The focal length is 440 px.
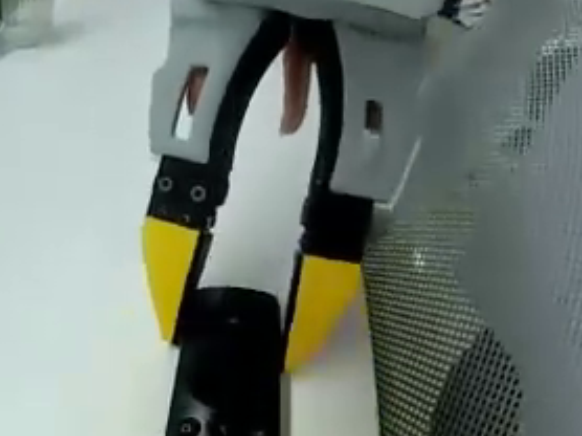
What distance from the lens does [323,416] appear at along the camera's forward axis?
0.152m

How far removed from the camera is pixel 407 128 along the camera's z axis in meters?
0.149

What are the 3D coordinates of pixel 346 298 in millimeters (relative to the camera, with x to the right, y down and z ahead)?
(20, 28, 157)

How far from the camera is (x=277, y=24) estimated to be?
14.6 centimetres

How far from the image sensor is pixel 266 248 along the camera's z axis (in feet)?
0.748

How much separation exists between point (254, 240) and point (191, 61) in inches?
4.39

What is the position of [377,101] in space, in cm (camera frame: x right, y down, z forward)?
(3.0, -4.0, 14.7)

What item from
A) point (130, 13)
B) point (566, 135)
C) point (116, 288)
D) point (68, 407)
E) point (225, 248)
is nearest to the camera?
point (68, 407)

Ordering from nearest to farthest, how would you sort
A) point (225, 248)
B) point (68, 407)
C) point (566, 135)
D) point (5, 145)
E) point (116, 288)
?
point (68, 407) < point (566, 135) < point (116, 288) < point (225, 248) < point (5, 145)

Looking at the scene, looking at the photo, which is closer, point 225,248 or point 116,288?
point 116,288

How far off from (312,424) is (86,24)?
0.788 metres

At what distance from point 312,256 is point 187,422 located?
69mm

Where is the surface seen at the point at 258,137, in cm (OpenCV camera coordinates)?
(-2.4, -6.3, 34.2)

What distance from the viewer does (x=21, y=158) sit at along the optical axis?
10.45 inches

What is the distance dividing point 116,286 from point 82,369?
4.8cm

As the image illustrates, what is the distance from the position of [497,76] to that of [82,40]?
580 mm

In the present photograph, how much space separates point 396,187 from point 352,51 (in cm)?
4.9

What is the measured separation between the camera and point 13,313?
6.24 inches

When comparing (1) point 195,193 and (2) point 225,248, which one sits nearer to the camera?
(1) point 195,193

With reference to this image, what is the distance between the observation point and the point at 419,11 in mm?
116

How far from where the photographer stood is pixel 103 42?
22.09 inches

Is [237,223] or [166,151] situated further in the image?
[237,223]

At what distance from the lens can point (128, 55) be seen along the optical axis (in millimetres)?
506
